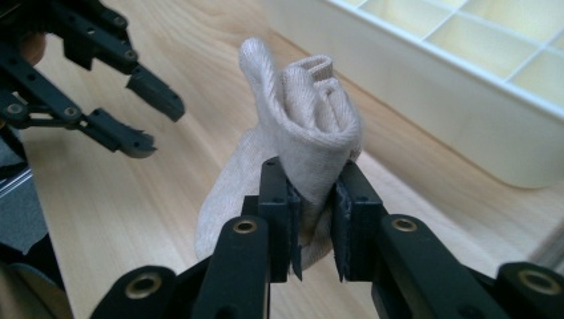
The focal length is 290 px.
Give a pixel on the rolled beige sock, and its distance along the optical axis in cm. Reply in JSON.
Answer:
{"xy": [299, 142], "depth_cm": 7.7}

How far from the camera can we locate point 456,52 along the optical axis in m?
0.216

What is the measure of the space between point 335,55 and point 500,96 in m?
0.127

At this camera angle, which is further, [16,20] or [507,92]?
[16,20]

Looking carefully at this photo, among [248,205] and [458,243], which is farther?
[458,243]

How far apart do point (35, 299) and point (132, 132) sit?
0.695 ft

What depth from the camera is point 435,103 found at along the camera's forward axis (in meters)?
0.178

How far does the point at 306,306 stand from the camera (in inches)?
6.89

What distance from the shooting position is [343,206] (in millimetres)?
77

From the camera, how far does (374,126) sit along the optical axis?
22.5 cm

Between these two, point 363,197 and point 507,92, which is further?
point 507,92

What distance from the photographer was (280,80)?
3.28 inches

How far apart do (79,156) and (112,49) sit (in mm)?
149

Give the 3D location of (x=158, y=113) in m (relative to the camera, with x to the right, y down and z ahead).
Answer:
(-0.119, -0.045, 0.281)

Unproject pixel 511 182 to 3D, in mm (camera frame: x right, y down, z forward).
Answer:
(143, 15, 178)

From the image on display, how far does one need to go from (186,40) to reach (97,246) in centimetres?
23.1

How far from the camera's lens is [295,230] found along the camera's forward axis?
83 millimetres

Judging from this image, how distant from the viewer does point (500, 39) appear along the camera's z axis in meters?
0.187
